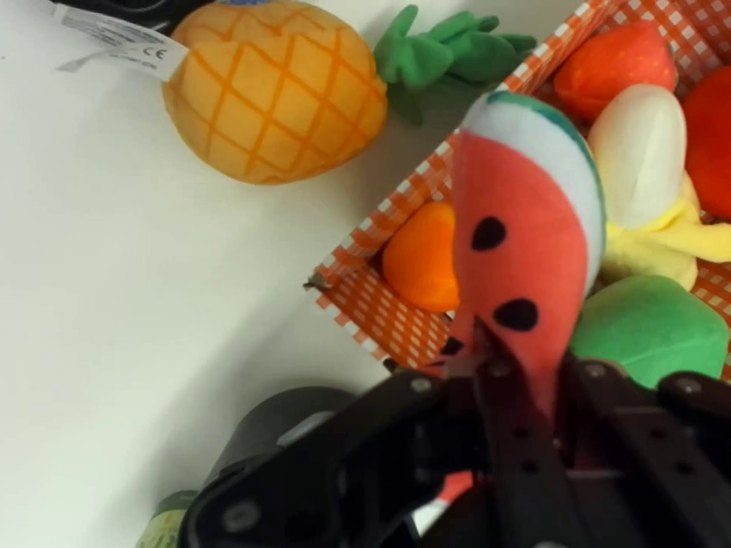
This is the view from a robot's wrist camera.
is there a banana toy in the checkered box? yes, there's a partly peeled plush banana in there.
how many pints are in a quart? two pints
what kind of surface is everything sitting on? it's all on a plain white surface.
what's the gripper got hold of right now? it looks like it's holding a plush watermelon slice.
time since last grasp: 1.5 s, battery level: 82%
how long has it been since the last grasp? it's been 1.5 seconds since the last grasp.
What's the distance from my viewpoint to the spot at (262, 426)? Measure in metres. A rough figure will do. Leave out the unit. 0.29
